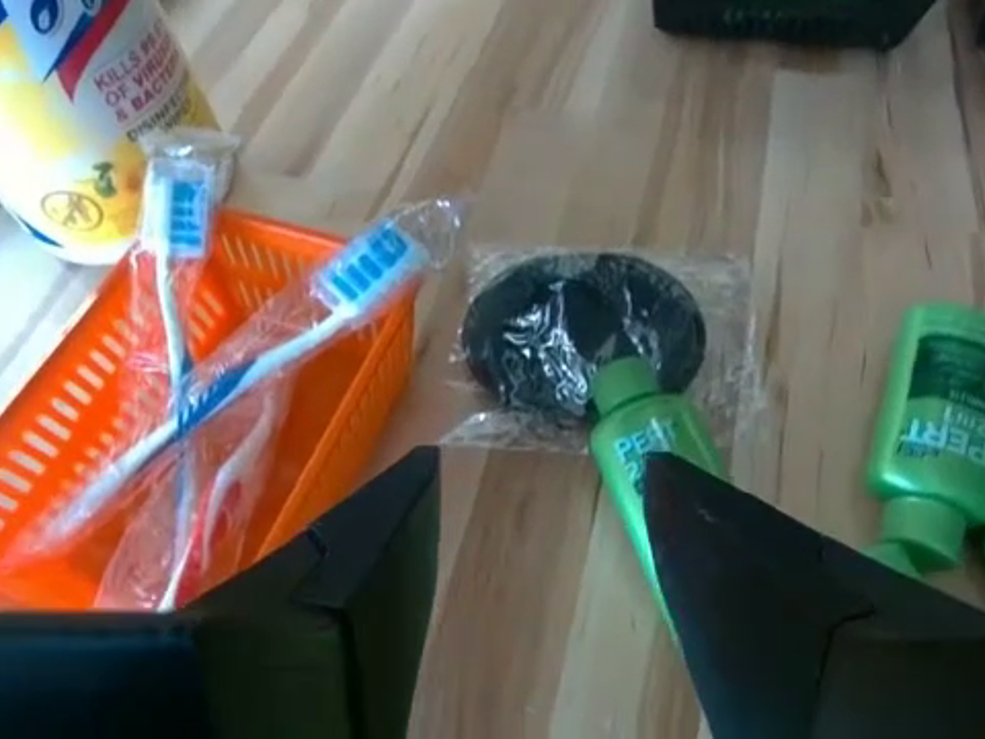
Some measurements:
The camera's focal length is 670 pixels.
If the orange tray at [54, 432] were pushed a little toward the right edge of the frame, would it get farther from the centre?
no
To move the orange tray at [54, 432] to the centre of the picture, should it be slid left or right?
right
